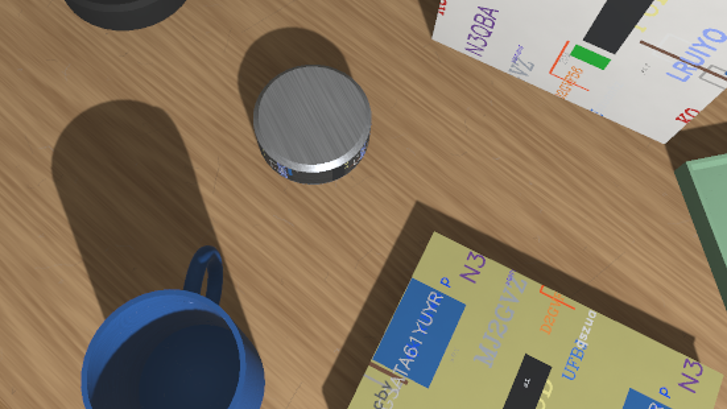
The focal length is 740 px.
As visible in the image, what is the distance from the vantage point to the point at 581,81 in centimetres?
54.2

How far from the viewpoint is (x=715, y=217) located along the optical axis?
21.54 inches

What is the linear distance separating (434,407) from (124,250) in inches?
9.43

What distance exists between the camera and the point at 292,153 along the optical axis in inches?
20.34

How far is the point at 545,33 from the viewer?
1.674ft

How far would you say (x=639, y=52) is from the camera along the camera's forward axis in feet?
1.578

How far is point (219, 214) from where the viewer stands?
53.8 cm

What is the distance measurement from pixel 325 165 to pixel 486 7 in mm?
160

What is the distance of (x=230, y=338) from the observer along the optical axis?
20.01 inches

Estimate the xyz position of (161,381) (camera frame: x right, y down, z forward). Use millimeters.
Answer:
(-133, 116, 499)

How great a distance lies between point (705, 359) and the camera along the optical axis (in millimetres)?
519

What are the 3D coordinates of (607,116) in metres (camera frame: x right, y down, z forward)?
(0.190, -0.068, 0.568)

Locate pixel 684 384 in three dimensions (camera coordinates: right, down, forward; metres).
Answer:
(0.212, 0.118, 0.492)

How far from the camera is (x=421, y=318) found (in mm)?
499
